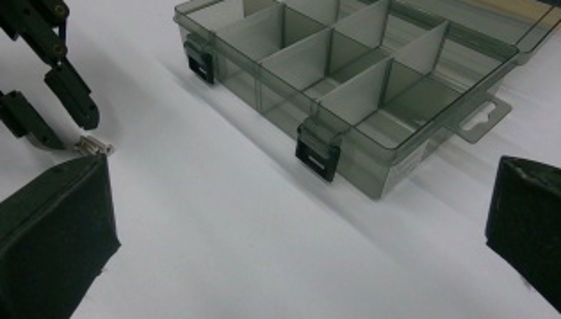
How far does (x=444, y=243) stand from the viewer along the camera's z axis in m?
0.195

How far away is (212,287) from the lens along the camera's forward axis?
179 mm

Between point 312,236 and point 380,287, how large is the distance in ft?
0.129

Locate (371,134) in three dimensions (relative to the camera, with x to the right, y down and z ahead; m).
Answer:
(0.056, -0.016, 0.243)

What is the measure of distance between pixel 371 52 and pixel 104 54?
0.212 meters

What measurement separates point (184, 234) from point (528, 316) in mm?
160

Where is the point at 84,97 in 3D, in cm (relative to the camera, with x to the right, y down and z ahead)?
(-11.5, -3.7, 22.2)

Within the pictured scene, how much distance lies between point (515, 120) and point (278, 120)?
0.507ft

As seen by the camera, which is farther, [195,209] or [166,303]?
[195,209]

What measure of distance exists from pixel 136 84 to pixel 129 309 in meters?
0.168

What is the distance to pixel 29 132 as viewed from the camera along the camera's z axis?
0.209m

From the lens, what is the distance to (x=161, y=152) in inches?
9.26

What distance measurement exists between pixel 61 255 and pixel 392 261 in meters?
0.157

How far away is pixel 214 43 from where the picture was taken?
250 millimetres

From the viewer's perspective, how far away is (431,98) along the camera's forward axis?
223 mm

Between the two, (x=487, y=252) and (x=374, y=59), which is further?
(x=374, y=59)

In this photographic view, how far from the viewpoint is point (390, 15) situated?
28.9cm

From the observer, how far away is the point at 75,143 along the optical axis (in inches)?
9.47

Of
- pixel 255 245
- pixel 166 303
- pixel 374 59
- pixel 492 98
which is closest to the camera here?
pixel 166 303

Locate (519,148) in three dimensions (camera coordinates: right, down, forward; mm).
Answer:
(144, -7, 238)

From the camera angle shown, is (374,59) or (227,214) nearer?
(227,214)

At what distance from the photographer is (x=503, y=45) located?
0.239 m

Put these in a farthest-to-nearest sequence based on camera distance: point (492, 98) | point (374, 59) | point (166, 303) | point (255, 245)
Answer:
point (374, 59) > point (492, 98) > point (255, 245) > point (166, 303)
